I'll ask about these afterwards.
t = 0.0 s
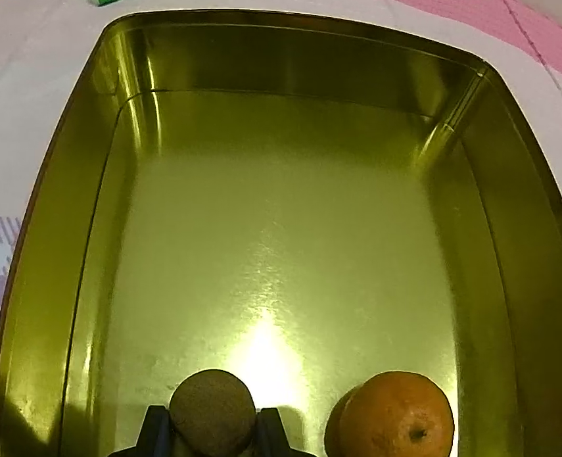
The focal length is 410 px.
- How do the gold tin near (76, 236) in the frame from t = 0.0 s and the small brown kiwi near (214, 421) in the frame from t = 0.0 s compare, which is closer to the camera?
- The small brown kiwi.
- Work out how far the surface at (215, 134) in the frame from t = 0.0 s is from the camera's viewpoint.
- 17.4 centimetres.
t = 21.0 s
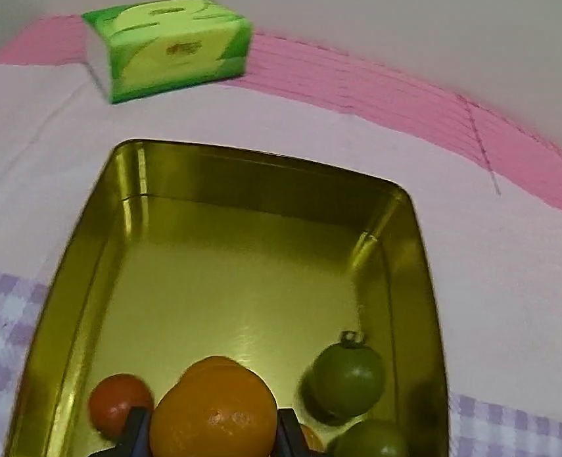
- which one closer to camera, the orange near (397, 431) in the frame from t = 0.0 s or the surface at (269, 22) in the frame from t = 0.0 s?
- The orange near (397, 431) in the frame from t = 0.0 s.
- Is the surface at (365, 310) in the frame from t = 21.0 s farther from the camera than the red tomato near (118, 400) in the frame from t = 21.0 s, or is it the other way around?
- The surface at (365, 310) in the frame from t = 21.0 s.
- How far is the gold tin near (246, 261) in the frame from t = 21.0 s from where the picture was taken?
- 23.4 centimetres.
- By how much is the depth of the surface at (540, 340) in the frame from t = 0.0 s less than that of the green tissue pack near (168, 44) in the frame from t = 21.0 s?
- 17.5 centimetres.
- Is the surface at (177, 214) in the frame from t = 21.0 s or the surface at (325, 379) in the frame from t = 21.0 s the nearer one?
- The surface at (325, 379) in the frame from t = 21.0 s.
